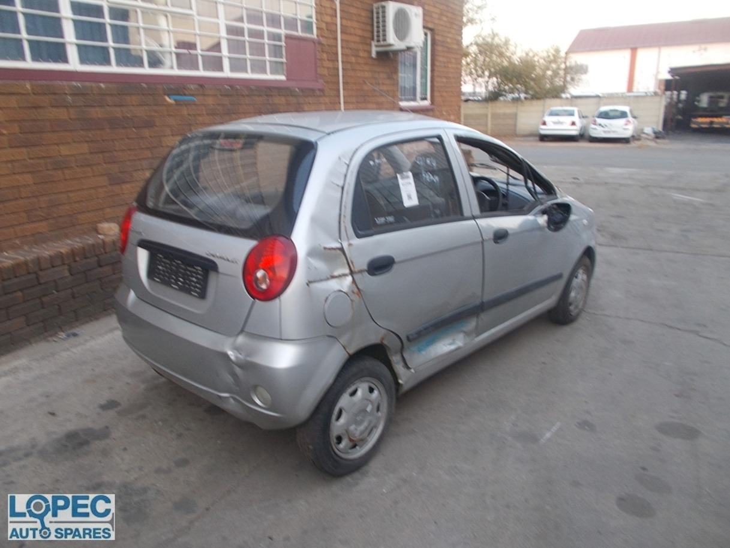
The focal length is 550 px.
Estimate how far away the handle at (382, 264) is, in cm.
228.1
